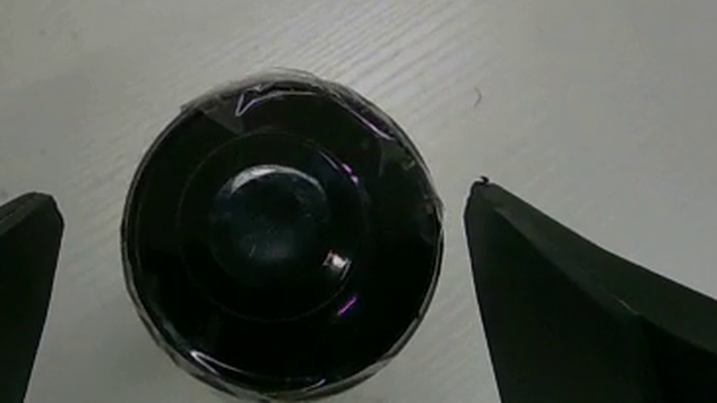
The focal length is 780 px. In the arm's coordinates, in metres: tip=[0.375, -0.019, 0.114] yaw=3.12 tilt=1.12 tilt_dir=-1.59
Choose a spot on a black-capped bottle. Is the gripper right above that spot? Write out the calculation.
Black-capped bottle: at (283, 248)
Spot straight below the gripper: (260, 207)
Gap right in the image ~ 0.004 m
Gap up in the image ~ -0.010 m
Image right, in the arm's axes = (cos(yaw), sin(yaw)) = (cos(3.12), sin(3.12)) = (-1.000, 0.022)
Image up, in the arm's axes = (-sin(yaw), cos(yaw)) = (-0.022, -1.000)
Move = gap right * image right + gap up * image up = 0.004 * (-1.000, 0.022) + (-0.010) * (-0.022, -1.000) = (-0.004, 0.010) m
New position = tip + move = (0.375, -0.019) + (-0.004, 0.010) = (0.371, -0.009) m
Distance to move = sqrt((-0.004)**2 + 0.010**2) = 0.011 m
Lined up (within 0.02 m)? 0.011 < 0.02, so yes
